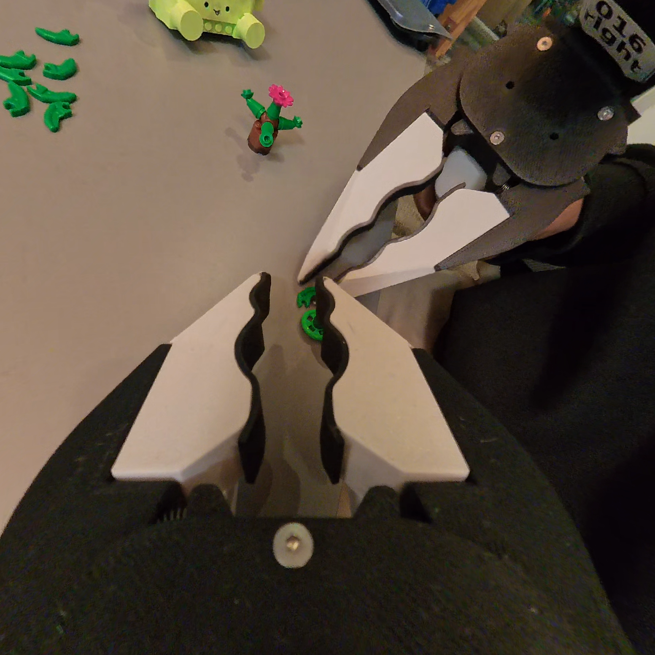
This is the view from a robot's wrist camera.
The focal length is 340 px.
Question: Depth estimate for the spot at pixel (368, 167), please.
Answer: 16.8 cm

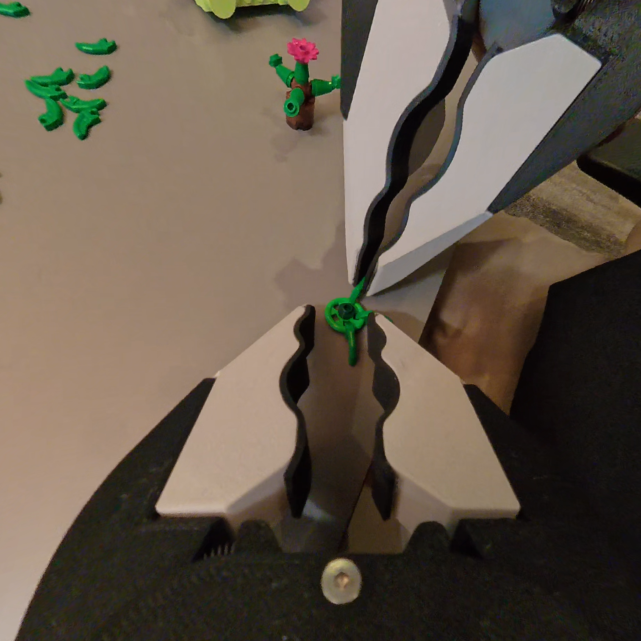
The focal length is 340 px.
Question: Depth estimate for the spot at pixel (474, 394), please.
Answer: 8.6 cm

